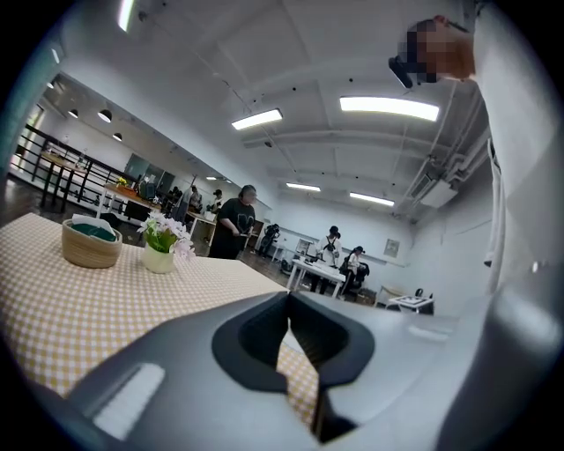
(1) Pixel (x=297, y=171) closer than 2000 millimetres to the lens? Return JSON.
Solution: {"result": false}
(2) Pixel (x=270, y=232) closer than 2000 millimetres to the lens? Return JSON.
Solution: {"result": false}
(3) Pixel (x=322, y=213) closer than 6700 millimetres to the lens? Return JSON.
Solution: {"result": true}
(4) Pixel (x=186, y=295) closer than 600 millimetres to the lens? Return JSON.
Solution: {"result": true}
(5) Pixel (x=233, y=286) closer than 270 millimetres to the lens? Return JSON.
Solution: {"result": false}
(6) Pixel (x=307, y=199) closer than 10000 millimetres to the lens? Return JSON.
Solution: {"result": true}
